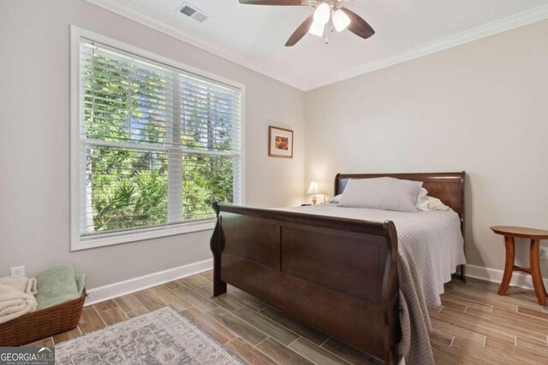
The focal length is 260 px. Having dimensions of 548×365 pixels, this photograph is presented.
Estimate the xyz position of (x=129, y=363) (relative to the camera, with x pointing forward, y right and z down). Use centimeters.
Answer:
(147, -83, 104)

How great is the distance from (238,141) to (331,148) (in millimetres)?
1520

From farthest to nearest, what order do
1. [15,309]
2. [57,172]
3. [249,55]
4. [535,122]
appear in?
1. [249,55]
2. [535,122]
3. [57,172]
4. [15,309]

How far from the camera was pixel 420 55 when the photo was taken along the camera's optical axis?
10.2 ft

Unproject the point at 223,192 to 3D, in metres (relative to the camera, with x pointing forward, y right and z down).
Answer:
(3.26, -0.65, 0.13)

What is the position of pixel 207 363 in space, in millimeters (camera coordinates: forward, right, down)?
(1475, -381, 1042)

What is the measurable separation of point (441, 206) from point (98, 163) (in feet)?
11.2

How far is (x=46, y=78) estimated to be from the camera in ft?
6.55

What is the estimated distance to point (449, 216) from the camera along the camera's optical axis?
247cm

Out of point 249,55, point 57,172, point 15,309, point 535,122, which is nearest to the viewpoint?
point 15,309

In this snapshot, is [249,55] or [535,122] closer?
[535,122]

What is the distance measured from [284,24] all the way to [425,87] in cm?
186

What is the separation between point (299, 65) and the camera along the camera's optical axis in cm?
356

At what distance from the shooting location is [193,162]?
2953 mm

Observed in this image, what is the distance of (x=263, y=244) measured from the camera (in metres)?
1.94

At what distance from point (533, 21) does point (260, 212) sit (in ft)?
10.4

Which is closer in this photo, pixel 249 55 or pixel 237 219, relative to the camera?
pixel 237 219

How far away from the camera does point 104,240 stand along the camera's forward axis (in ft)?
7.50

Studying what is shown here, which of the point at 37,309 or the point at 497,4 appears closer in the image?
the point at 37,309

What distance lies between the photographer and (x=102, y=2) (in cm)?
223

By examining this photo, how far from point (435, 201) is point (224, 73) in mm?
2860

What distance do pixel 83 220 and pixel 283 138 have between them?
2.72 meters

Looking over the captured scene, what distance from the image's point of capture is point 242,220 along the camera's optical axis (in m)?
2.13
